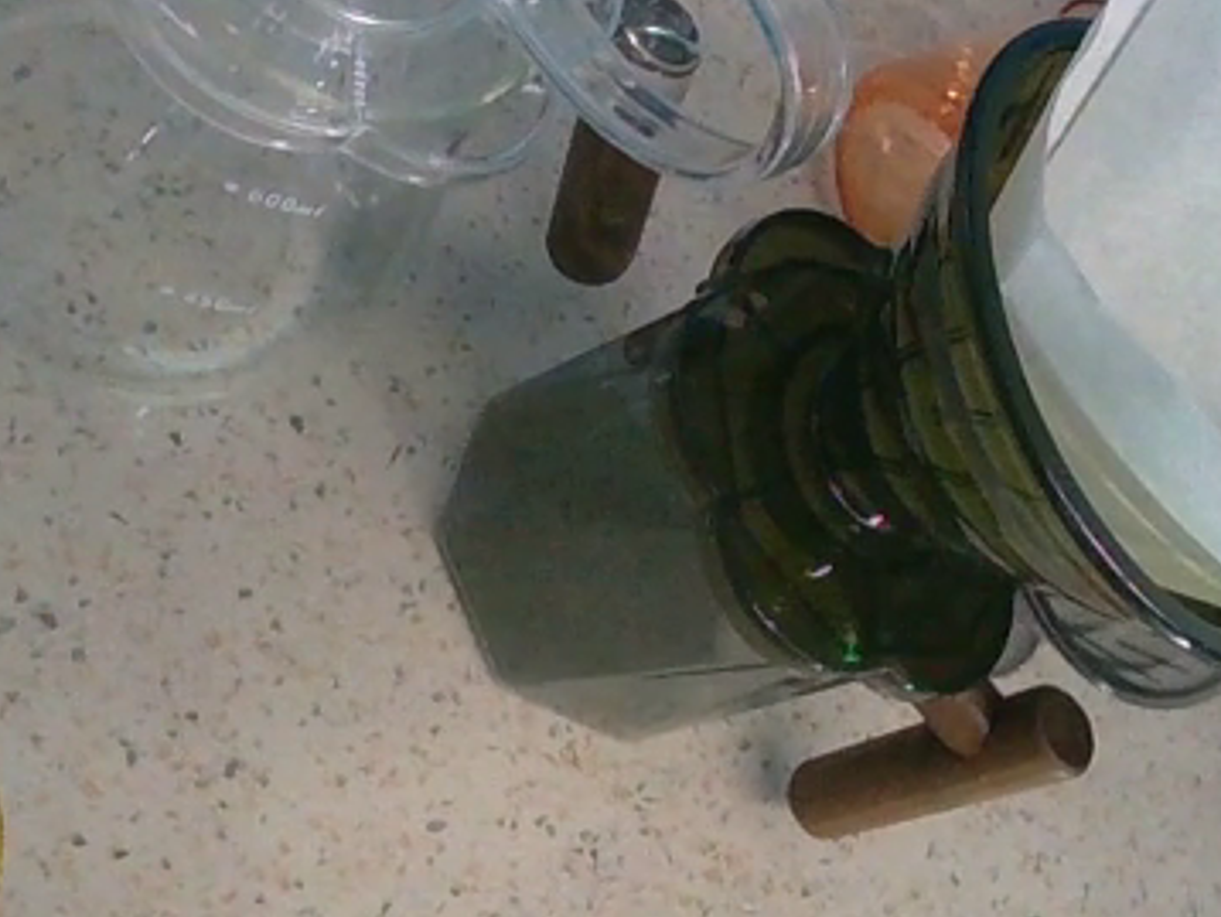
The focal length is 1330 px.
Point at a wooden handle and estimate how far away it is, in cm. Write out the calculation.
Position in the image: (891, 778)
Edge pixels: (928, 728), (952, 806)
Span in the image = √((952 - 928)² + (806 - 728)²) = 82 px
Real span ≈ 1.7 cm
Depth = focal length × real span / span in the image = 1330 × 1.7 / 82 = 27.6 cm
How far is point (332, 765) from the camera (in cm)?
27.7
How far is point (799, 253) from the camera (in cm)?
25.5
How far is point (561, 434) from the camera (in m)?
0.271
